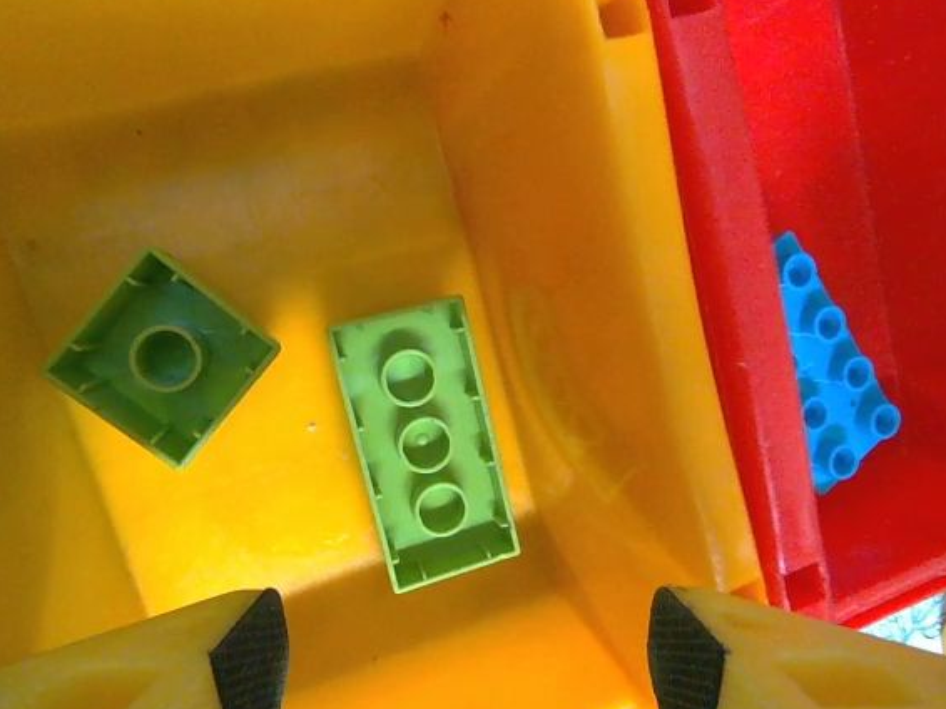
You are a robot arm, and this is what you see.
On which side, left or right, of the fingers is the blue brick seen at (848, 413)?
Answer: The answer is right.
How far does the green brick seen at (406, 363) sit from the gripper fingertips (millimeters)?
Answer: That's about 69 mm.
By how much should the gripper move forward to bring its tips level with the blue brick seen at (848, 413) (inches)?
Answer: About 3.1 in along the axis.
